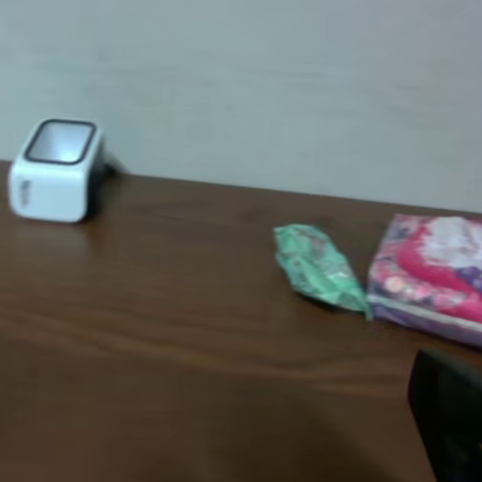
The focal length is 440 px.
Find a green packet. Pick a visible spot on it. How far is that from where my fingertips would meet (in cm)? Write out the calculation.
Where the fingertips would meet: pixel (178, 398), depth ~ 9.5 cm
Green packet: pixel (315, 265), depth ~ 38.7 cm
Ahead = object depth - fingertip depth = 38.7 - 9.5 = 29.2 cm
Right of the fingertips ~ 12.1 cm
Down from the fingertips ~ -1.1 cm
Straight-line distance = sqrt(ahead**2 + right**2 + down**2) = sqrt(29.2**2 + 12.1**2 + (-1.1)**2) = 31.6 cm
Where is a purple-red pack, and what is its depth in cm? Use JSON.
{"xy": [455, 287], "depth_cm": 34.0}
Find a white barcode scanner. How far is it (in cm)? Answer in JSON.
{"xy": [56, 168], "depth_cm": 46.9}
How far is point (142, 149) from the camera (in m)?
0.607
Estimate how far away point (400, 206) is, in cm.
57.9
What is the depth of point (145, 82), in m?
0.561
